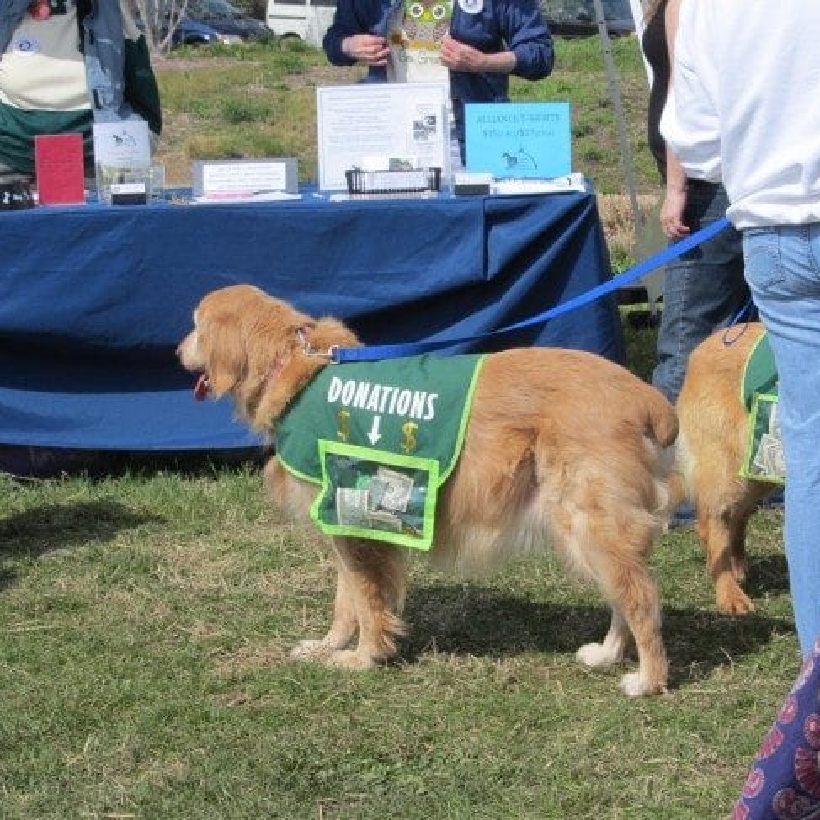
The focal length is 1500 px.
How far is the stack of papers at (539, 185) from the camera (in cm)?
539.1
